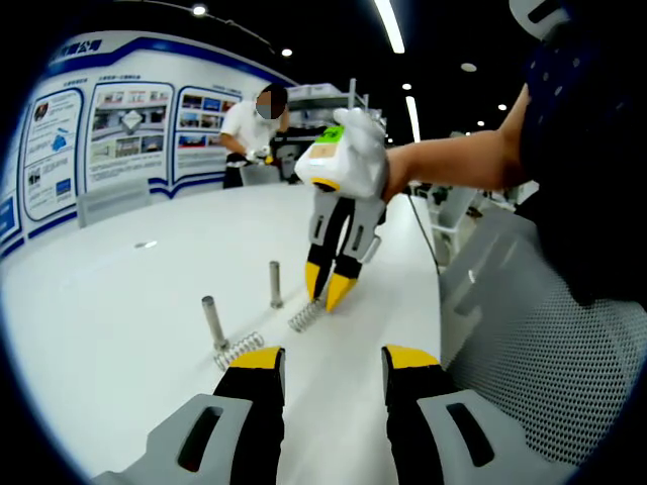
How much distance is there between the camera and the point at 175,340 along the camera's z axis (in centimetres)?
16.9

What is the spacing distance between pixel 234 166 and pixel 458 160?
63.39 inches

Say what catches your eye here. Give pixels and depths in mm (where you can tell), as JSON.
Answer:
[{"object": "person", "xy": [258, 126], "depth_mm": 1232}, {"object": "mesh chair", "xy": [526, 333]}]

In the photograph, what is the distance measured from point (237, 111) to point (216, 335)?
1.459 metres

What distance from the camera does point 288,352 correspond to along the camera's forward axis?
189 millimetres

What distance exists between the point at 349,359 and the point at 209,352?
138 mm

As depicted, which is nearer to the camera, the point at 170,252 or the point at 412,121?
the point at 170,252

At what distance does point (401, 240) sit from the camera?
1.734 feet

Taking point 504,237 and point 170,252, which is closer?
point 504,237

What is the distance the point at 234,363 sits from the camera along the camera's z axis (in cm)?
8.2

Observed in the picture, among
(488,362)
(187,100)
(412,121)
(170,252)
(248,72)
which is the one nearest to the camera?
(488,362)

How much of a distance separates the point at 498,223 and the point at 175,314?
0.460 meters

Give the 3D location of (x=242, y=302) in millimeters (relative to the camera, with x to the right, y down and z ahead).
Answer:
(-111, 69, 251)

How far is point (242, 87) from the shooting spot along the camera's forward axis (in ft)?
6.720

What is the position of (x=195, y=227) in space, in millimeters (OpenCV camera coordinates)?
(-364, -56, 502)

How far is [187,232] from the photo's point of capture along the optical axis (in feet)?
1.501

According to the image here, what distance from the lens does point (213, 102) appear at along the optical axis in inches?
70.99

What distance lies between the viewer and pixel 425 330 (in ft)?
0.743
